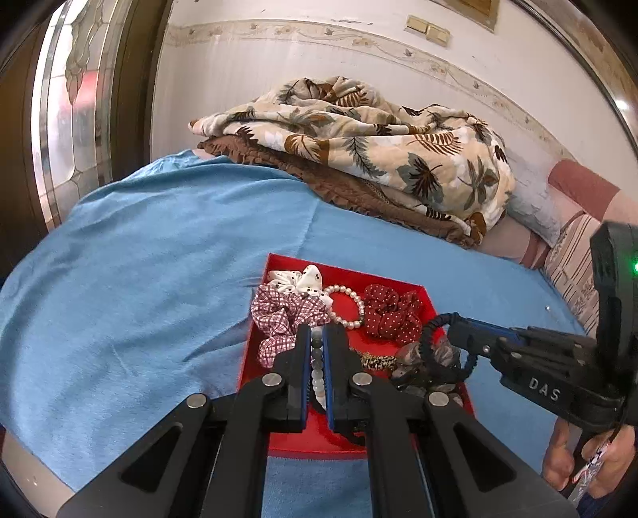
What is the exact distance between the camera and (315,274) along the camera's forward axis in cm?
29.1

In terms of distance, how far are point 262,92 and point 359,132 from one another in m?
0.485

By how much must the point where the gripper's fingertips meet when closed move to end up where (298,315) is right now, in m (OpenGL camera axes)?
(-0.017, -0.008, -0.087)

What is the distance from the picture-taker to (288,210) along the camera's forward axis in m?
0.501

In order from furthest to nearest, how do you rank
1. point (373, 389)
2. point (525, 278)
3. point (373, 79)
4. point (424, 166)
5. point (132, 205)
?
point (373, 79), point (525, 278), point (424, 166), point (132, 205), point (373, 389)

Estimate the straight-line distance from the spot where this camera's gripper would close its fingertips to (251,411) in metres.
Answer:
0.076

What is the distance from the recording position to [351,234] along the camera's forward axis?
49.0cm

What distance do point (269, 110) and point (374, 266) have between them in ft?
1.730

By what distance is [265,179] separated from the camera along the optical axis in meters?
0.557

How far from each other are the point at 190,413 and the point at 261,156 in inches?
26.04

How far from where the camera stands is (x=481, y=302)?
41.9 centimetres

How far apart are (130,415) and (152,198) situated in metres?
0.411

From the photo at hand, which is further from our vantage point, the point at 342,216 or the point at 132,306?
the point at 342,216

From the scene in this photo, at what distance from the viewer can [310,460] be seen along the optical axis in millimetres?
155

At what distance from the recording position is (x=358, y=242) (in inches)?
18.66

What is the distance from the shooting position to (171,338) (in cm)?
20.8

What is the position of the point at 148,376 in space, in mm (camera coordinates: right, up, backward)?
(-153, -99, -168)

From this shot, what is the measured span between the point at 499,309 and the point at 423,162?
38.5 cm

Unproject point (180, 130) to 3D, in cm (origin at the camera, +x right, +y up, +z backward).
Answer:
(-60.8, 60.9, -84.5)

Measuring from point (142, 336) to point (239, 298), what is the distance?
124mm

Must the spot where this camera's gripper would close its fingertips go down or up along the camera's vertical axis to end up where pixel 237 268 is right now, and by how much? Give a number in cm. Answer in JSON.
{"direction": "up", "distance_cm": 3.4}

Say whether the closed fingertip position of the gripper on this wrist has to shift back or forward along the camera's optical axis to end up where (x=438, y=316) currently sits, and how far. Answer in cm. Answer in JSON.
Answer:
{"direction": "forward", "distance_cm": 3.5}

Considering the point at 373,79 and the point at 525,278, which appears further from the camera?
the point at 373,79

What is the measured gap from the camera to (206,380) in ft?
0.612

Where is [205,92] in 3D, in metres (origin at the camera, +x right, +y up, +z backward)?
(-0.462, 0.723, -0.741)

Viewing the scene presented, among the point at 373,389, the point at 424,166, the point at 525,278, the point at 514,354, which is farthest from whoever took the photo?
the point at 525,278

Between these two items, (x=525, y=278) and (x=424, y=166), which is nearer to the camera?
(x=424, y=166)
